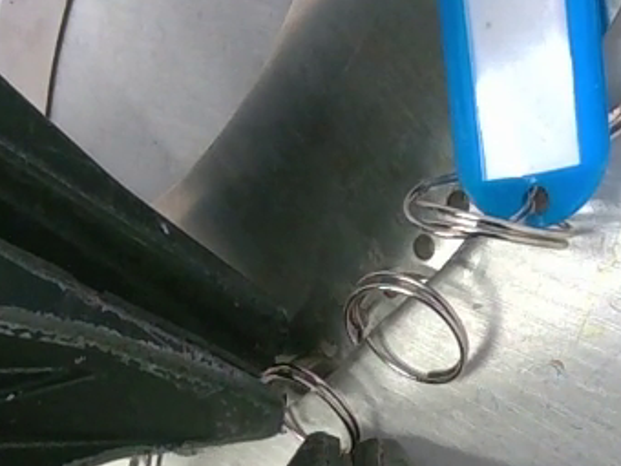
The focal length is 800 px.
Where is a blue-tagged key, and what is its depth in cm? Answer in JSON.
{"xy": [521, 6], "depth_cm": 10.7}
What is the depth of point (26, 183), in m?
0.113
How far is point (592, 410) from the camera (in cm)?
12.6
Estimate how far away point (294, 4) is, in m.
0.138
